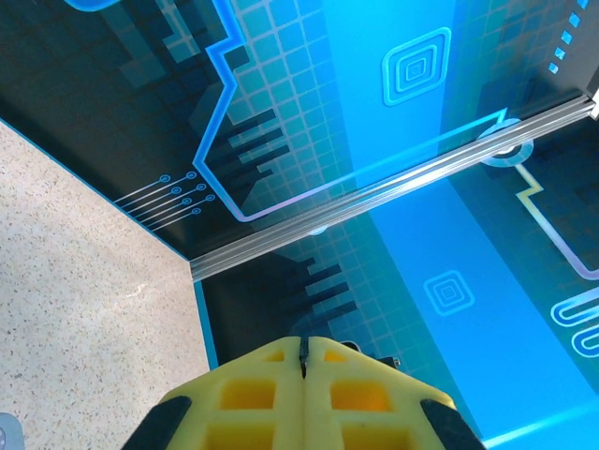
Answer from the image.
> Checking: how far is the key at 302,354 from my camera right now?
It's about 7.9 centimetres away.
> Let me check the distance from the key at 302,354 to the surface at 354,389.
Just about 1.4 centimetres.
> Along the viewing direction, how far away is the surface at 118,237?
Estimated at 55.8 centimetres.
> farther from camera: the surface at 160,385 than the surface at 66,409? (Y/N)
Y
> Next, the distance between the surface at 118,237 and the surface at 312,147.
Around 36.1 centimetres, point to point.
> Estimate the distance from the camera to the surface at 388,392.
The depth is 6.6 centimetres.
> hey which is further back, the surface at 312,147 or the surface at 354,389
It's the surface at 312,147.
